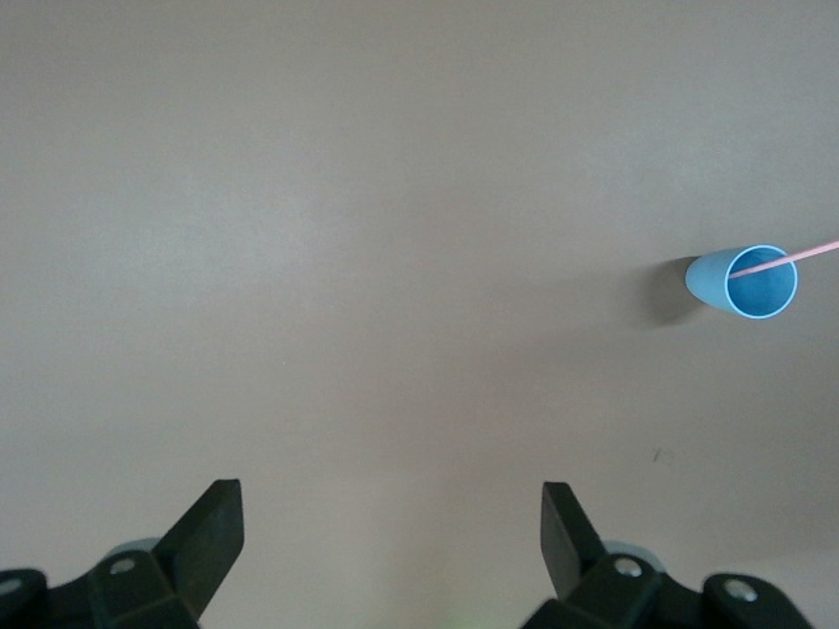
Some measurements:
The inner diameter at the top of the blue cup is 0.070 m.
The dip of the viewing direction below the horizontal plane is 83 degrees.
